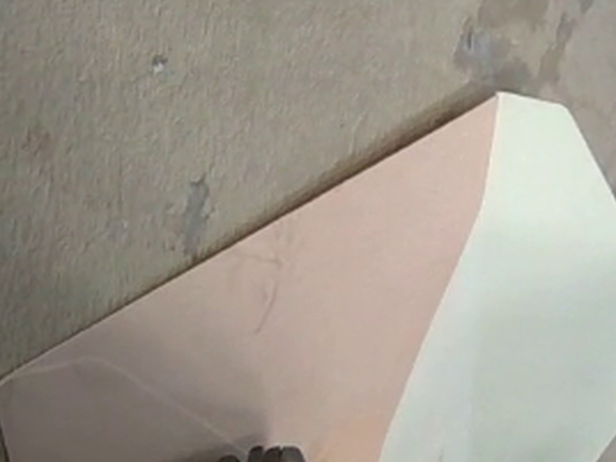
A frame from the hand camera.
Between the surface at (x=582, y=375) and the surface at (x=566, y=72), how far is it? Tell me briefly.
~9.4 centimeters
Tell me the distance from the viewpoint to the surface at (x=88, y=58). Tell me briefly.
I'd estimate 11.0 centimeters.
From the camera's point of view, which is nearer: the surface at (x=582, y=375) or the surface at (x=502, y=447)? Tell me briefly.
Going with the surface at (x=502, y=447).
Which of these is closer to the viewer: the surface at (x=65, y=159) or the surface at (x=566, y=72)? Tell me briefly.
It's the surface at (x=65, y=159).
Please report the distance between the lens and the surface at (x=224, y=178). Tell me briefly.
Roughly 13.3 centimeters from the viewpoint.
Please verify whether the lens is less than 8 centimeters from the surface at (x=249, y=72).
No.
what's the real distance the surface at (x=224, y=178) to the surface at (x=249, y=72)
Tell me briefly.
About 1.4 centimeters, straight-line.
